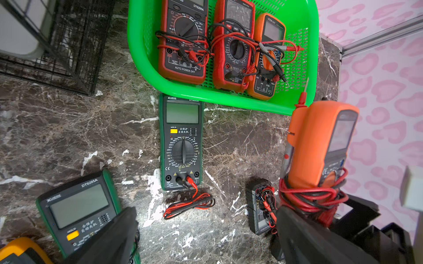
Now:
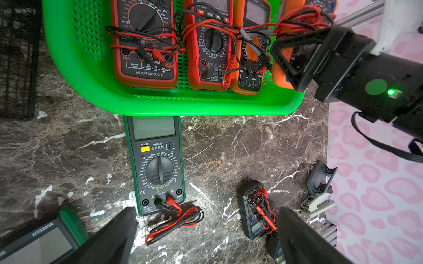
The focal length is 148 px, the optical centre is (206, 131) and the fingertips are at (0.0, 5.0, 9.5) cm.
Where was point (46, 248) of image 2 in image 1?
[90, 200]
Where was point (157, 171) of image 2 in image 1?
[181, 152]
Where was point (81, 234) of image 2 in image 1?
[115, 196]
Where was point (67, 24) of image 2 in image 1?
[141, 22]
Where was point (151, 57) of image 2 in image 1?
[188, 57]
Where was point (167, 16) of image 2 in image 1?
[202, 27]
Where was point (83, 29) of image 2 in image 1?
[145, 30]
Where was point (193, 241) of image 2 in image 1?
[203, 226]
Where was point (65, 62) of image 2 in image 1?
[136, 48]
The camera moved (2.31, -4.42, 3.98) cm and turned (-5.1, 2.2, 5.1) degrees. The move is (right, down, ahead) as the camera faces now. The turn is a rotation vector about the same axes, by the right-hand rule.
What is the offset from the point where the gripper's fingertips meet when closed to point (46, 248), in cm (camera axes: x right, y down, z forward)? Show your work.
Same point in image 1: (90, 200)
Lens distortion: small
Corrected for the turn = (90, 200) rotated by (5.1, -2.2, -5.1) degrees = (92, 196)
Disparity in y = 196 - 248 = -52 px
Pixels from centre = 196 - 131 = 65 px
Depth = (focal length * move down - pixels from centre * move ahead) / disparity = (148 * (-4.42) - 65 * 3.98) / (-52) = (-654.16 - 258.7) / (-52) = -912.86 / (-52) = 17.6 cm
Right of the camera ~ -19.1 cm
Down from the camera ~ 13.1 cm
From the fingertips = (right, down, depth) - fingertips = (-19.1, 13.1, 17.6) - (0.0, 5.0, 9.5) = (-19.1, 8.1, 8.1) cm
Between the fingers? no
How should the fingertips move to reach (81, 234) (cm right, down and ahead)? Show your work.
Same point in image 1: (115, 196)
Lens distortion: small
Corrected for the turn = (115, 196) rotated by (5.1, -2.2, -5.1) degrees = (116, 190)
Disparity in y = 190 - 234 = -44 px
Pixels from centre = 190 - 131 = 59 px
Depth = (focal length * move down - pixels from centre * move ahead) / disparity = (148 * (-4.42) - 59 * 3.98) / (-44) = (-654.16 - 234.82) / (-44) = -888.98 / (-44) = 20.2 cm
Right of the camera ~ -17.1 cm
Down from the camera ~ 13.2 cm
From the fingertips = (right, down, depth) - fingertips = (-17.1, 13.2, 20.2) - (0.0, 5.0, 9.5) = (-17.1, 8.2, 10.7) cm
Between the fingers? no
